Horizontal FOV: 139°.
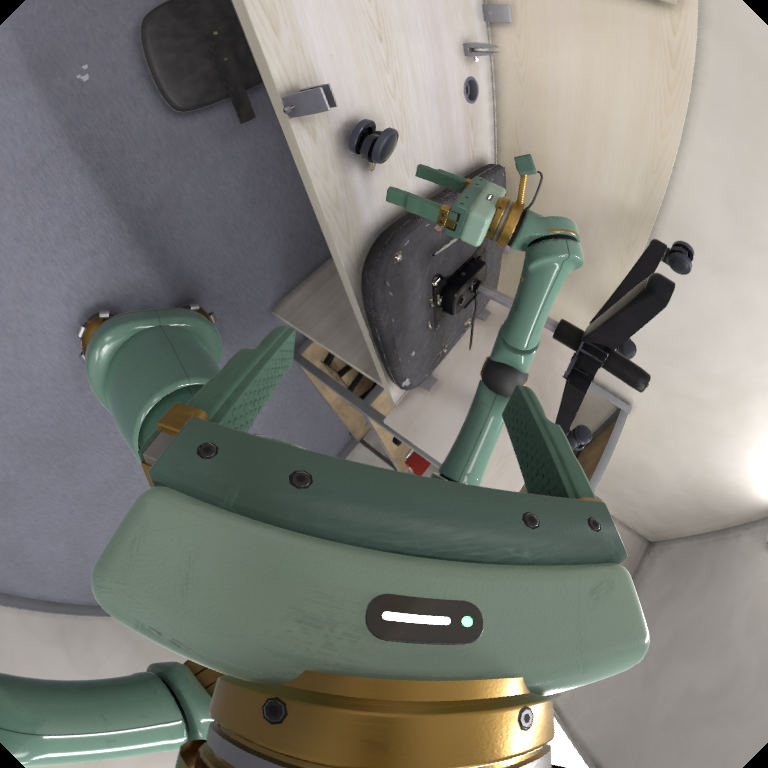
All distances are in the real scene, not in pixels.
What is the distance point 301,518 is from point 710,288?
1045 millimetres

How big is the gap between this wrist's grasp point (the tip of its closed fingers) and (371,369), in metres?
0.923

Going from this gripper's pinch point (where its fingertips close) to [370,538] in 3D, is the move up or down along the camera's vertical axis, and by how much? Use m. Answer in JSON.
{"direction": "down", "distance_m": 0.032}

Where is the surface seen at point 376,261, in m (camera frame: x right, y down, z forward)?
(-0.013, -0.209, 0.514)

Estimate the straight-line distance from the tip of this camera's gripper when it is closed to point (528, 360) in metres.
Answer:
0.435

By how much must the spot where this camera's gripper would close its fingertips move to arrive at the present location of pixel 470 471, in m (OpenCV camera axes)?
(0.148, 0.165, 0.398)

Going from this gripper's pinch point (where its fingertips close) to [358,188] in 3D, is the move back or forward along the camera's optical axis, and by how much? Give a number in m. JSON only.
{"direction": "forward", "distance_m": 0.295}

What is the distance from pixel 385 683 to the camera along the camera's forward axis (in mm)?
27

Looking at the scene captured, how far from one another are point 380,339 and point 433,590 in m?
0.619

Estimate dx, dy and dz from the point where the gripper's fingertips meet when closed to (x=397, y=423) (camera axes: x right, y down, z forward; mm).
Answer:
(31, 127, 817)

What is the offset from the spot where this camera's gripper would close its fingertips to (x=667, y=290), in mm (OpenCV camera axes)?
(381, -124, 147)

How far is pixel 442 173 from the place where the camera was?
37.9 cm

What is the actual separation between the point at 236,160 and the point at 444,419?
1.135 meters

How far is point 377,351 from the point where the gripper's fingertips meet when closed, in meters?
0.610

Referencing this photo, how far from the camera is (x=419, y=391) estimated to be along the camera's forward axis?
3.311 feet

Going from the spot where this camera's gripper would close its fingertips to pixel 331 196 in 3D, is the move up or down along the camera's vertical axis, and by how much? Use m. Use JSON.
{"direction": "up", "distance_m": 0.280}

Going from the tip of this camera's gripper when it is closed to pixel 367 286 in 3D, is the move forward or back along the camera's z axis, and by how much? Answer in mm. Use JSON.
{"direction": "forward", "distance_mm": 394}

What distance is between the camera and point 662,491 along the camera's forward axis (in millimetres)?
1215

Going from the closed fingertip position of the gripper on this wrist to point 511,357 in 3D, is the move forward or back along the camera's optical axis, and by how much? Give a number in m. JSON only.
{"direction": "forward", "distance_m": 0.362}

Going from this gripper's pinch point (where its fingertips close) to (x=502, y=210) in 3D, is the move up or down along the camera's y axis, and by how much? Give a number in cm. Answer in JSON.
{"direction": "up", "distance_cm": 20.5}
